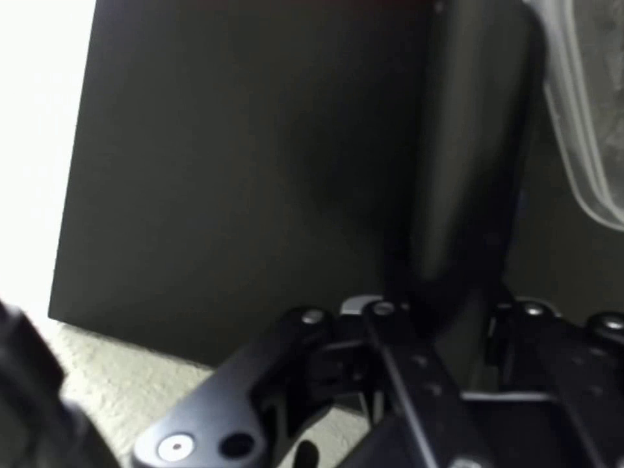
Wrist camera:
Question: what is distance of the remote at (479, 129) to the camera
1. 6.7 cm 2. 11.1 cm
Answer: 2

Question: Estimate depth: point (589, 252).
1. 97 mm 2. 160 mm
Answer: 2

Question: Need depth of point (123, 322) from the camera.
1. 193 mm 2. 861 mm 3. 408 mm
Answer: 1

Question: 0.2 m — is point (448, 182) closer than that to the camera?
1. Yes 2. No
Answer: 1

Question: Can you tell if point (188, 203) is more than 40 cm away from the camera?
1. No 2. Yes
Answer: 1

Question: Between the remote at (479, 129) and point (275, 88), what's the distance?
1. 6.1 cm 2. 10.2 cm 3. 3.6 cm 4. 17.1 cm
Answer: 1

